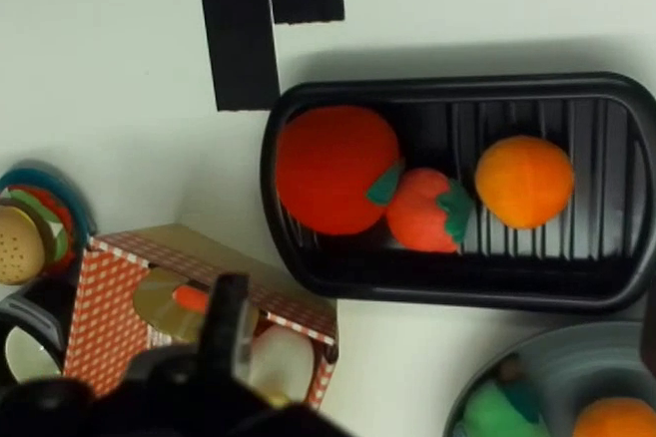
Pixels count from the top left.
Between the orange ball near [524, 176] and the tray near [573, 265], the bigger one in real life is the tray.
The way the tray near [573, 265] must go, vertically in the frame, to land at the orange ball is up.
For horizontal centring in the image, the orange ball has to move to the left.
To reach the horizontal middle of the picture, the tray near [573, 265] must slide left.
